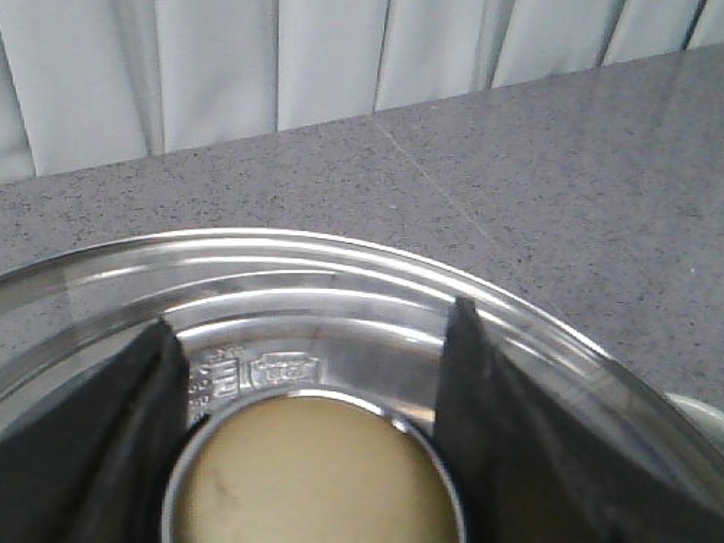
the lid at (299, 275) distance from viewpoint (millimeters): 206
